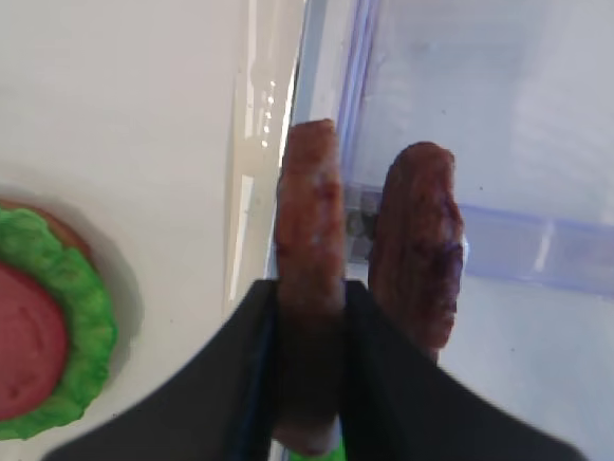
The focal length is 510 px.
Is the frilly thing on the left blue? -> No, it's green.
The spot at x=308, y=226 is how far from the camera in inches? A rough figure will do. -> 4 in.
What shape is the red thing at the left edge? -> Round, like a disc.
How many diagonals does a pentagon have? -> A pentagon has five diagonals.
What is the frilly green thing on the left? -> It looks like a piece of toy lettuce.
